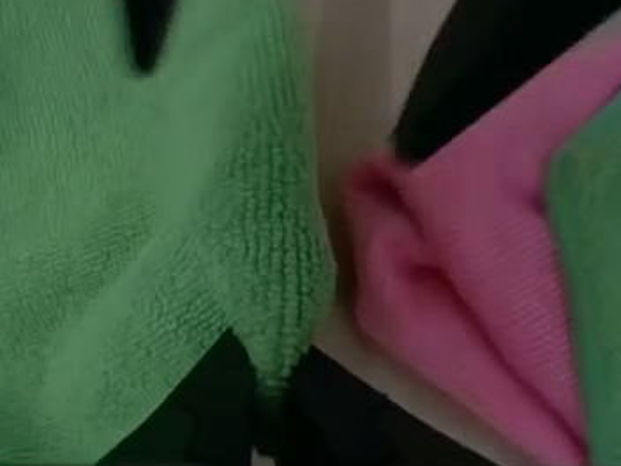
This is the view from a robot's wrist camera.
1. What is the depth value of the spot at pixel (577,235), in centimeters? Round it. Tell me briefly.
That's 15 cm.
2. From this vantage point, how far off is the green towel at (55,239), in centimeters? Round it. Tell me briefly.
About 15 cm from the camera.
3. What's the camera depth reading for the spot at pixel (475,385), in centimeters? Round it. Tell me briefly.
15 cm or so.
